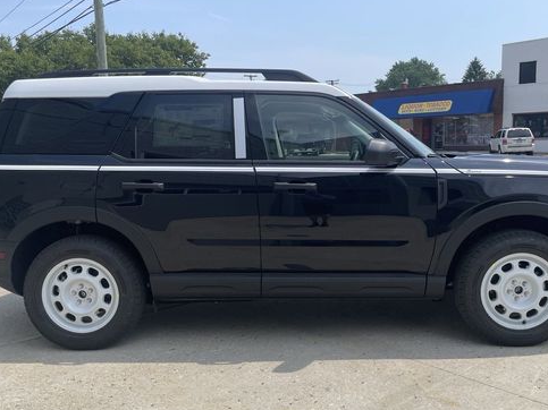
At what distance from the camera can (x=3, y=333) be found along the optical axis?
192 inches

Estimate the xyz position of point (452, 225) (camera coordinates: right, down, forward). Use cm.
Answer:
(125, 15, 410)

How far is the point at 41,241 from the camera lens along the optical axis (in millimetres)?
4550

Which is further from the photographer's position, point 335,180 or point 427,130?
point 427,130

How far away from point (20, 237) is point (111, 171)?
32.4 inches

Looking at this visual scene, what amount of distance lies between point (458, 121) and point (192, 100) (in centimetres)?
3877

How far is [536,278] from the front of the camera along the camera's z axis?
415 cm

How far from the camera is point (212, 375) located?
12.7ft

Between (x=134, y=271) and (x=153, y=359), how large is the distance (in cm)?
66

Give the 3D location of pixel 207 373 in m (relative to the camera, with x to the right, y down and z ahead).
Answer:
(-0.44, 1.11, 3.91)

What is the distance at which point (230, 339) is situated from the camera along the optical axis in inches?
179

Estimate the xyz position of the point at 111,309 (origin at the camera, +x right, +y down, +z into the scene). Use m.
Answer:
(-1.18, 0.77, 4.38)

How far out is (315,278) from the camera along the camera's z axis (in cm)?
423

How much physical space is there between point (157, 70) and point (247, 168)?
1110 mm

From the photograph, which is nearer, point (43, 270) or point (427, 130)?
point (43, 270)

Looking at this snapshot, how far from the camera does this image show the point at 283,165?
4.22 meters

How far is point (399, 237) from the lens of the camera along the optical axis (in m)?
4.15

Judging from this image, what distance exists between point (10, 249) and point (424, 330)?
3.17 m

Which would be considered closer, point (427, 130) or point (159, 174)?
point (159, 174)

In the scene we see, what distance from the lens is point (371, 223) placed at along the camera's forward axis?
4147mm

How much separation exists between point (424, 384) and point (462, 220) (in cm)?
119
